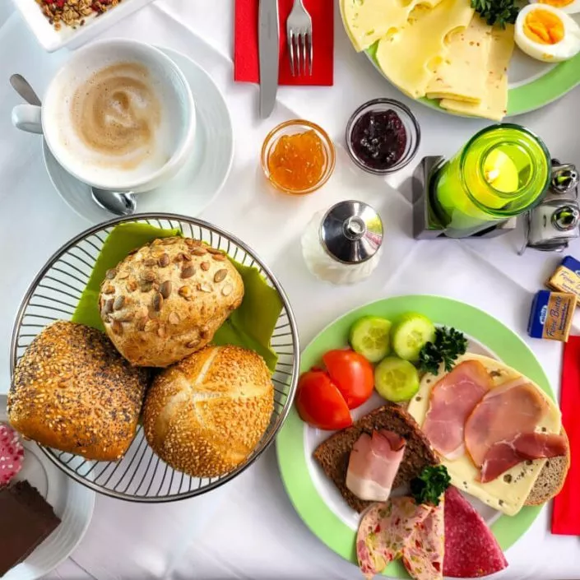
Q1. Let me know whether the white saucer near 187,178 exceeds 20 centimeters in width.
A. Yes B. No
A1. B. No

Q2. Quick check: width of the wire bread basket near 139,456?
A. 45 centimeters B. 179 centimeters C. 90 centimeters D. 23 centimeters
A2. D. 23 centimeters

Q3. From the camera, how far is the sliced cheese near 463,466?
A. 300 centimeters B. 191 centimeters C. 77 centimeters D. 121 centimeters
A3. C. 77 centimeters

